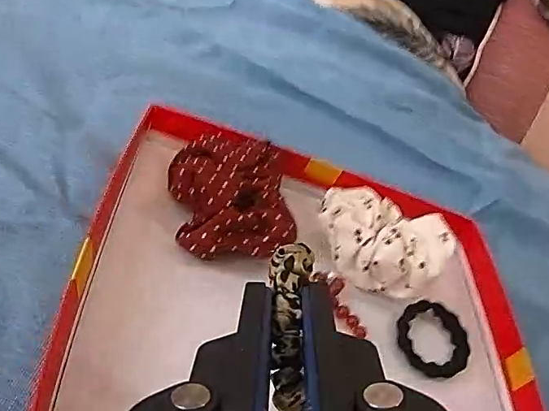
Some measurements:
Moving the red tray at pixel 500,322 which way, right or left, would make it more off-centre in the picture?

Right

From the camera's view, the white scrunchie at pixel 388,241 is on which side of the dark red scrunchie at pixel 232,206: right or left?

Right

Taking min over x of the image's centre point and the white scrunchie at pixel 388,241, which would be picked, the centre or the object?

The centre

To tow the red tray at pixel 500,322 toward the nearer side edge of the picture, do you pull it left?

No

